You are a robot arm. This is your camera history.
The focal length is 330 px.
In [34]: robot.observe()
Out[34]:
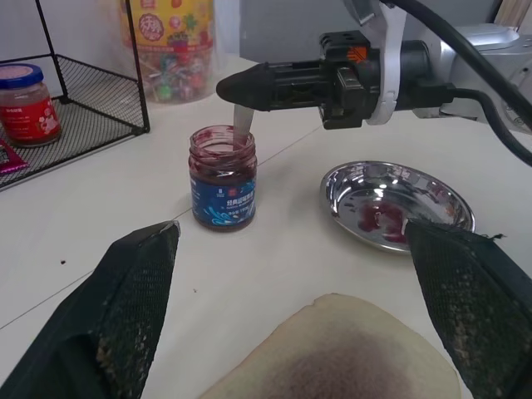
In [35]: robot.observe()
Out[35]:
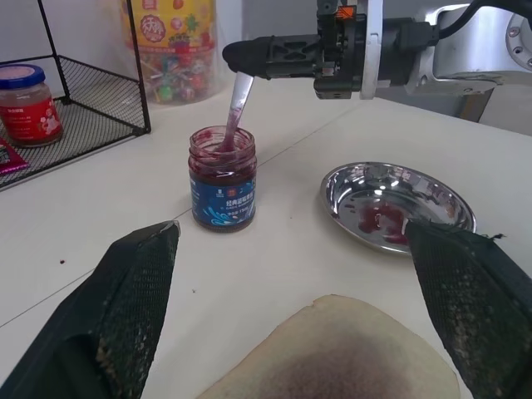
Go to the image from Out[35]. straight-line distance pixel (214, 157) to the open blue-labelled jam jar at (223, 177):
0.7 inches
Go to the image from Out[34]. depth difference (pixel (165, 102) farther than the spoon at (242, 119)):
10.6 inches
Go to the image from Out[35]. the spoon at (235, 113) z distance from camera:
10.4 inches
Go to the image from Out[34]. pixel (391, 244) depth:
10.6 inches
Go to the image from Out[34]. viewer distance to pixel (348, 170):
13.9 inches
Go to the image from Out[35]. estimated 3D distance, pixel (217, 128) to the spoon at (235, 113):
1.0 inches
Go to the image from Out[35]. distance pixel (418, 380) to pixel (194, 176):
8.2 inches
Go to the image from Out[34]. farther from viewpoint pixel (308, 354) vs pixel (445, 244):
pixel (308, 354)
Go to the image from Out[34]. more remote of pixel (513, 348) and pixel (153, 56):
pixel (153, 56)
